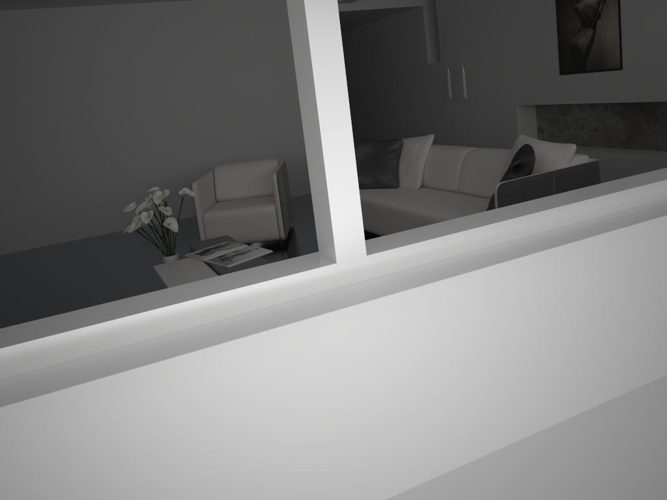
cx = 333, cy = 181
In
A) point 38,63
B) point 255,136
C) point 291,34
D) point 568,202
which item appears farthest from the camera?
point 255,136

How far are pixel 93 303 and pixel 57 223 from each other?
251 centimetres

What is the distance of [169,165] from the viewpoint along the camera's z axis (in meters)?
6.71

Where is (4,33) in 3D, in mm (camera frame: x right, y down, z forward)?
(-3390, -1521, 5905)

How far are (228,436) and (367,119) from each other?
8583mm

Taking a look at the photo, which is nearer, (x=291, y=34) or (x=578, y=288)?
(x=291, y=34)

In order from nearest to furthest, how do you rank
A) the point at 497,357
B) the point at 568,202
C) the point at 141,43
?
the point at 568,202 < the point at 497,357 < the point at 141,43

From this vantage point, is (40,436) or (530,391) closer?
(40,436)

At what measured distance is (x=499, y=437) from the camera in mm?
2040

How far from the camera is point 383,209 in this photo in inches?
182

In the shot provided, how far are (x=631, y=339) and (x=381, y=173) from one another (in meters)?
3.06

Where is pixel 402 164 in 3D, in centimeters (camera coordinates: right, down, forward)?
(62, -15, 518)

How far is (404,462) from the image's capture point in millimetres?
1883

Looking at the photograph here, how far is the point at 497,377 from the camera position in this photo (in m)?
2.01

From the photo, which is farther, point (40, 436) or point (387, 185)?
point (387, 185)

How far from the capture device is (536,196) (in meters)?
3.51

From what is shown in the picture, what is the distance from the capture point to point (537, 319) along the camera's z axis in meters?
2.06

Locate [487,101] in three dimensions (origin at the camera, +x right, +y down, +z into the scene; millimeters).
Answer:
(1872, -972, 6969)

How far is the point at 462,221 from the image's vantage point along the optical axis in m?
1.59

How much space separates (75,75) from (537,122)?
520 centimetres

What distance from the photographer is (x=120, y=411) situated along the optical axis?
150 centimetres

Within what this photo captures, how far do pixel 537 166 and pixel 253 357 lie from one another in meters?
2.71

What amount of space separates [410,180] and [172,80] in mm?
3198
